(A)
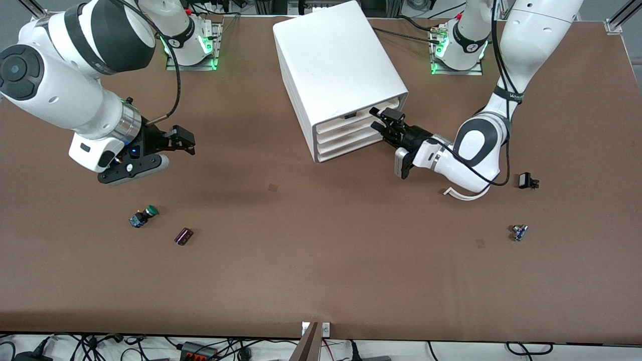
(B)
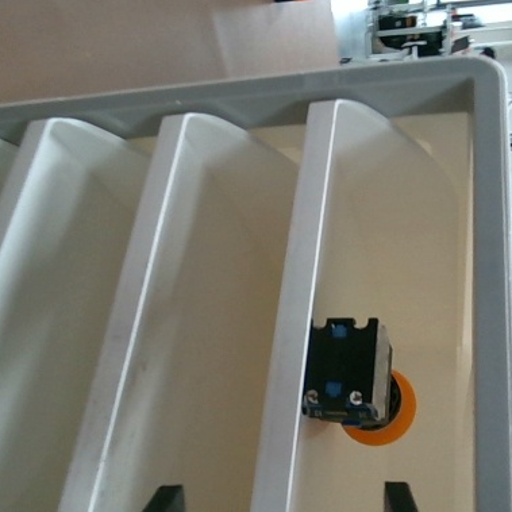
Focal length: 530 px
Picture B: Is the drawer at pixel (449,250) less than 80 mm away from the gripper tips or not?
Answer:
no
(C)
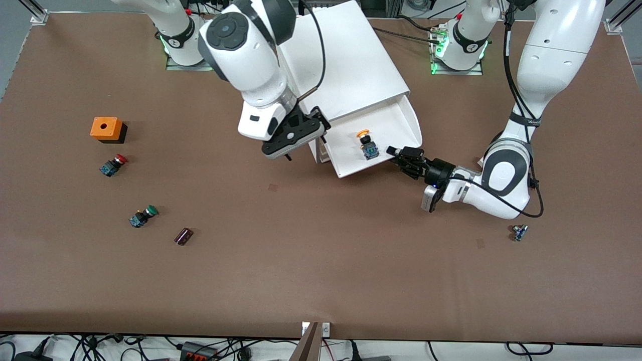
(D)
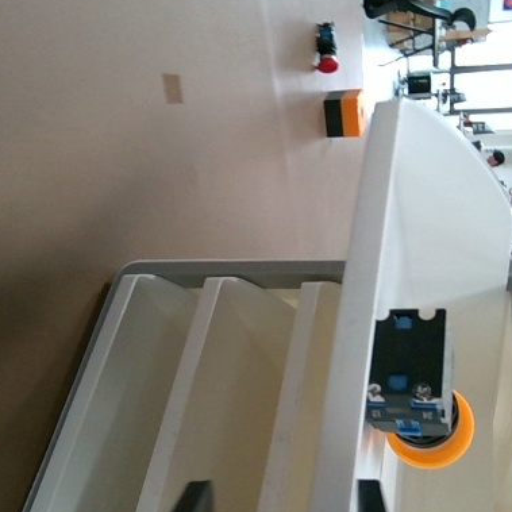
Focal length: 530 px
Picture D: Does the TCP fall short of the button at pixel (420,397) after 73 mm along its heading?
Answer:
no
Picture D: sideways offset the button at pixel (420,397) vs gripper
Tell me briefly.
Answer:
47 mm right, approximately.
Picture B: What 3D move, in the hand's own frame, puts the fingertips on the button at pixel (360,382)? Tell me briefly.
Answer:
Move 25 mm right, 35 mm up and 22 mm forward.
